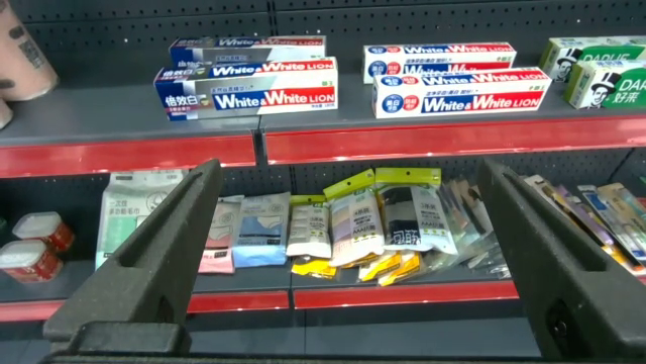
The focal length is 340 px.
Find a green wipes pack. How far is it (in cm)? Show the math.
Location: (607, 85)
Edges: (604, 60), (605, 107)
Size in the image = √((605 - 604)² + (107 - 60)²) = 47 px
Physical size ≈ 5.8 cm
Distance from the camera = focal length · physical size / size in the image = 340 · 5.8 / 47 = 42.0 cm
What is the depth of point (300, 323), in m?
1.044
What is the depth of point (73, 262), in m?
0.782
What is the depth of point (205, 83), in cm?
41.0
